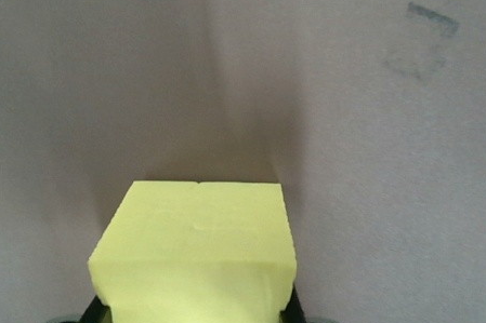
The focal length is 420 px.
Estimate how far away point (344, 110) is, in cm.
16.4
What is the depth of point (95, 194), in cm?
18.7
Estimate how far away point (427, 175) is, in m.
0.167
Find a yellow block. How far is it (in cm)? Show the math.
Location: (193, 260)
Edge pixels: (97, 294), (289, 294)
Span in pixels = 289 - 97 = 192 px
True span: about 5.8 cm
Distance = focal length * true span / span in pixels = 420 * 5.8 / 192 = 12.7 cm
